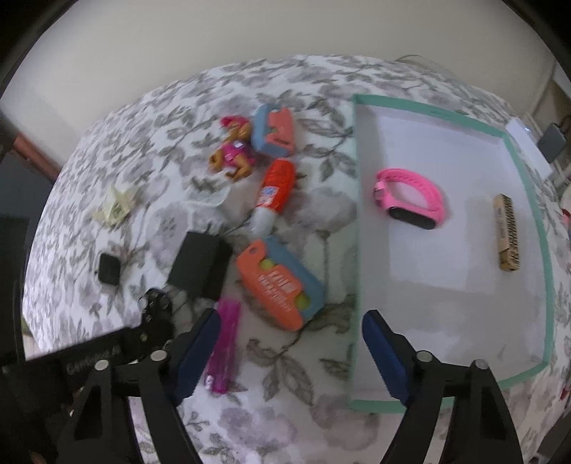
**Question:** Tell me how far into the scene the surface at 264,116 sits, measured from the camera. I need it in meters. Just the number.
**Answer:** 0.197

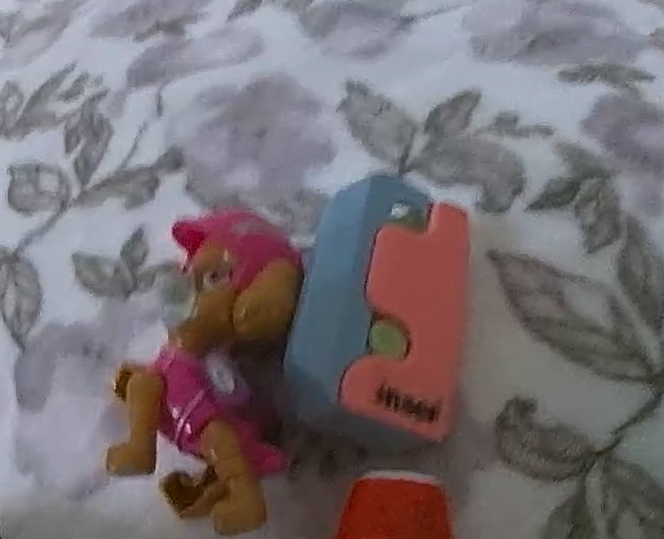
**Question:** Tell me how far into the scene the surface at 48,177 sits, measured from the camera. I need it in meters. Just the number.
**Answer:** 0.251

